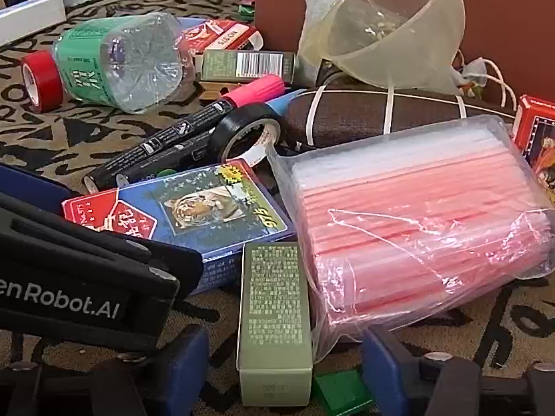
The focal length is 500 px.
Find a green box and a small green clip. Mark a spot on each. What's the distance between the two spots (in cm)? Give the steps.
Green box: pixel (277, 317), depth ≈ 15.9 cm
Small green clip: pixel (344, 394), depth ≈ 15.2 cm
Gap across the image ≈ 3.2 cm
Depth gap = 15.9 − 15.2 = 0.7 cm
Distance = √(gap across the image² + depth gap²) = √(3.2² + 0.7²) = 3.3 cm
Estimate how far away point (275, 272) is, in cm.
17.6
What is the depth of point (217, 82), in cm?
31.9
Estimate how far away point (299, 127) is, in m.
0.252
